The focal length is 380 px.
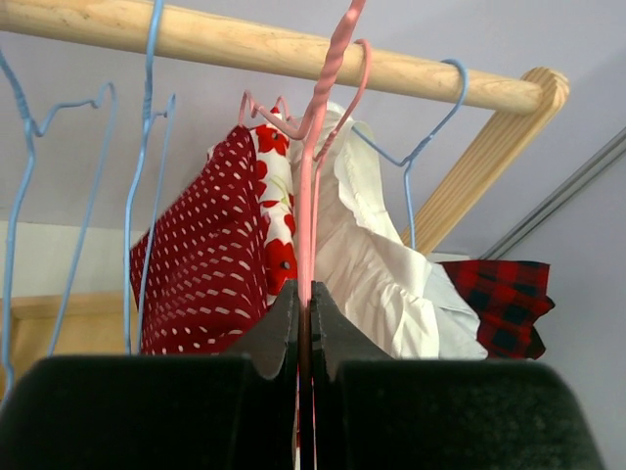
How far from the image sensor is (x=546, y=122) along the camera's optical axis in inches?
13.63

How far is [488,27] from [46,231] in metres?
0.825

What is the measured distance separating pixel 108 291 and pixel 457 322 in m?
0.669

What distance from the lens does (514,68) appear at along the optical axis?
60.4cm

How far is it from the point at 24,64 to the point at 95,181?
0.204 meters

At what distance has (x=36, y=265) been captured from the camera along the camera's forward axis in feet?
2.180

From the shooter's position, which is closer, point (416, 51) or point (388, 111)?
point (416, 51)

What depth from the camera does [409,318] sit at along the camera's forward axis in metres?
0.349

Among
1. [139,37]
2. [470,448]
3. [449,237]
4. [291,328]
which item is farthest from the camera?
[449,237]

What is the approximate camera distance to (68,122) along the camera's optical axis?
1.817 feet

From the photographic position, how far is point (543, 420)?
0.031 meters

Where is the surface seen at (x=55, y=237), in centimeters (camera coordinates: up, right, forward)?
(0.2, -48.6, 70.8)

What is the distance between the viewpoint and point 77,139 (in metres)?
0.579

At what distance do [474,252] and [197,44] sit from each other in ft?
3.302

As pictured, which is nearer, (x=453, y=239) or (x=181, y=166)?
(x=181, y=166)

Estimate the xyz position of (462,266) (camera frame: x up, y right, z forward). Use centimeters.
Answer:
(-6.3, 33.0, 84.9)

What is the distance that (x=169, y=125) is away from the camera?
1.906 ft
